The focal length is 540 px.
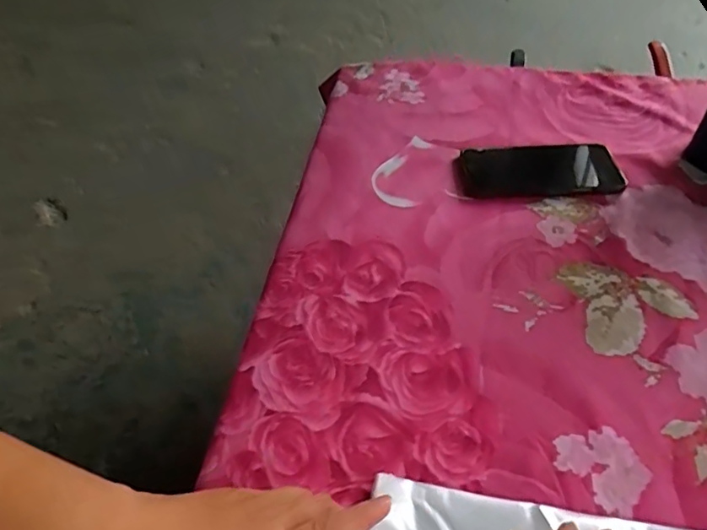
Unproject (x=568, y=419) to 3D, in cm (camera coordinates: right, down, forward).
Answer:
(15.9, 11.5, 40.0)

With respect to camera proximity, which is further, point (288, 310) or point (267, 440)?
point (288, 310)

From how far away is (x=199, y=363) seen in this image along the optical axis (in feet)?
3.64

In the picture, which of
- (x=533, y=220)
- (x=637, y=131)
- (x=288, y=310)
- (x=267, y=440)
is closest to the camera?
(x=267, y=440)

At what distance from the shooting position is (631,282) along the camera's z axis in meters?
0.48

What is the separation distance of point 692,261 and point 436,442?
297 millimetres

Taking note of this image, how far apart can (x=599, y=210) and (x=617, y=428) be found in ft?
0.74

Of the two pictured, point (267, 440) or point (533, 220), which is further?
point (533, 220)

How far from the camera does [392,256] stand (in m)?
0.51

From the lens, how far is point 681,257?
0.49 meters

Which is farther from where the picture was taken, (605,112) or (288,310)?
(605,112)

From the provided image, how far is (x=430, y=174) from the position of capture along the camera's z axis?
1.893 feet

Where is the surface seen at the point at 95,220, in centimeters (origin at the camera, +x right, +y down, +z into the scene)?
(-64.9, -11.2, 135.6)

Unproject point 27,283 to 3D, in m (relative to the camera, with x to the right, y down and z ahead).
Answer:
(-0.724, 0.040, 1.196)

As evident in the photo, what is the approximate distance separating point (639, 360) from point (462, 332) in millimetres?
140

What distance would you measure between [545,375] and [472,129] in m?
0.31

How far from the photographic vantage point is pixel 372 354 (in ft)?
1.44

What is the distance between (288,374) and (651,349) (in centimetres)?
29.2

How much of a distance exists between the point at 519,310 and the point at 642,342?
0.10 meters

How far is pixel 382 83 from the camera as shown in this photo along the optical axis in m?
0.69

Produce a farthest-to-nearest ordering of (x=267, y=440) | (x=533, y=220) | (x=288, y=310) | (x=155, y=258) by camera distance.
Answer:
(x=155, y=258) > (x=533, y=220) > (x=288, y=310) > (x=267, y=440)

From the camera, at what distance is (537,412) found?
0.40m

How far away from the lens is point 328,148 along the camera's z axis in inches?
24.46
